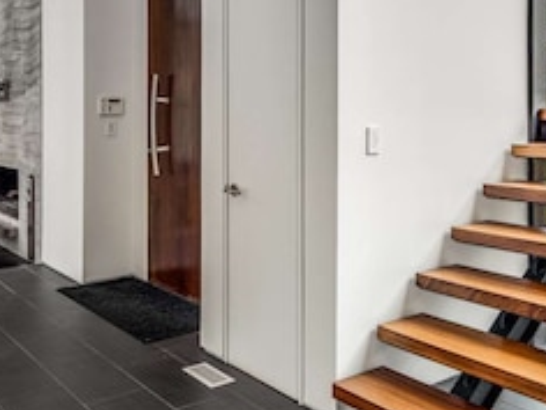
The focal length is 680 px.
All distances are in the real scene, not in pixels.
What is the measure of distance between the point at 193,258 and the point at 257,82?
5.94ft

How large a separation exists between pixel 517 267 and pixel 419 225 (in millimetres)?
788

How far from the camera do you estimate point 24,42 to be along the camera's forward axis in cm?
606

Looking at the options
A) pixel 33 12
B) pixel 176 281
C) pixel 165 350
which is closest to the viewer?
pixel 165 350

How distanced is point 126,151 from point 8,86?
79.4 inches

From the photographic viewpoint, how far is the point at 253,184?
11.0 feet

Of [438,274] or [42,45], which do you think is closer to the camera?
[438,274]

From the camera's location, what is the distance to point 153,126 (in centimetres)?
480

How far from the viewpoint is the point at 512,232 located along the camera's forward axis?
3171 millimetres

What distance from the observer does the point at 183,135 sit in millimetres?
4673

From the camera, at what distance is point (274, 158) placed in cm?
320

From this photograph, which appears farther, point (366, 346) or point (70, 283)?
point (70, 283)

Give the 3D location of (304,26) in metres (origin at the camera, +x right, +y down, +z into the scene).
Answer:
(0.14, -0.79, 2.92)

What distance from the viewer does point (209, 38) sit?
140 inches

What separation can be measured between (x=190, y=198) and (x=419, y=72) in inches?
81.1

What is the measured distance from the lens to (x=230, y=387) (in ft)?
11.0

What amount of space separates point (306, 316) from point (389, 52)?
4.01ft

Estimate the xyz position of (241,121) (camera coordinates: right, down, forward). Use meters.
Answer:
(-0.15, -0.43, 3.40)

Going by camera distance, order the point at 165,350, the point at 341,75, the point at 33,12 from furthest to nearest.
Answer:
the point at 33,12
the point at 165,350
the point at 341,75

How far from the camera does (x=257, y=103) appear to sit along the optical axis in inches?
129

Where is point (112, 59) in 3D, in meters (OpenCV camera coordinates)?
(-1.20, -1.11, 5.09)

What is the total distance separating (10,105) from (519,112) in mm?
4805

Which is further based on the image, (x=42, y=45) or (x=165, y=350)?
(x=42, y=45)
